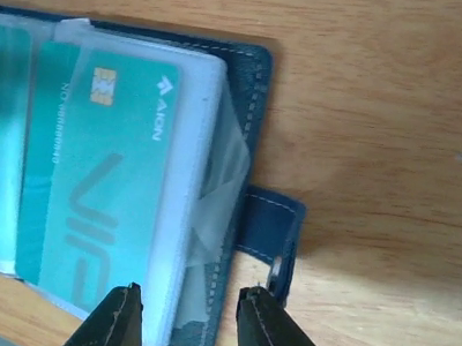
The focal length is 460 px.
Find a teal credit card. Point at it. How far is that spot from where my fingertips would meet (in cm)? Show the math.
Where the fingertips would meet: pixel (189, 310), depth ≈ 9.5 cm
Teal credit card: pixel (111, 127), depth ≈ 14.0 cm
Ahead = object depth - fingertip depth = 14.0 - 9.5 = 4.5 cm
Right of the fingertips ≈ -2.4 cm
Down from the fingertips ≈ -4.1 cm
Total distance = √(ahead² + right² + down²) = √(4.5² + (-2.4)² + (-4.1)²) = 6.5 cm
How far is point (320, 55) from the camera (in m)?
0.126
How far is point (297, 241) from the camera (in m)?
0.134
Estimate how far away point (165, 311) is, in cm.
14.4
